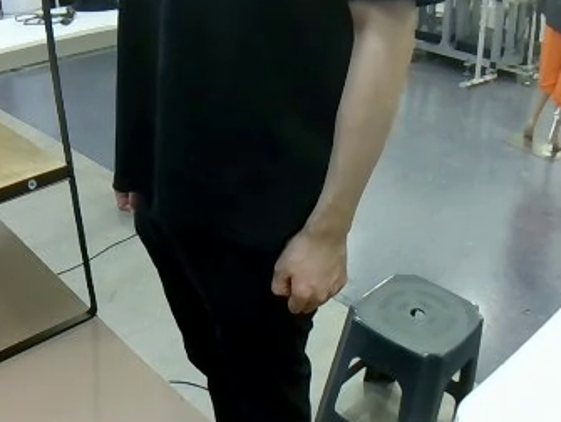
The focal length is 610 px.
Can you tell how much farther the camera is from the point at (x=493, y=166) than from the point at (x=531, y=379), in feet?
8.7
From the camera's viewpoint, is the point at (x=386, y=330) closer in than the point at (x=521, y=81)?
yes
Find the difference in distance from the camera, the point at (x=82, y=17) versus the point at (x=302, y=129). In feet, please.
4.7
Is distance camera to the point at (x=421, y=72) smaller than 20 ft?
yes
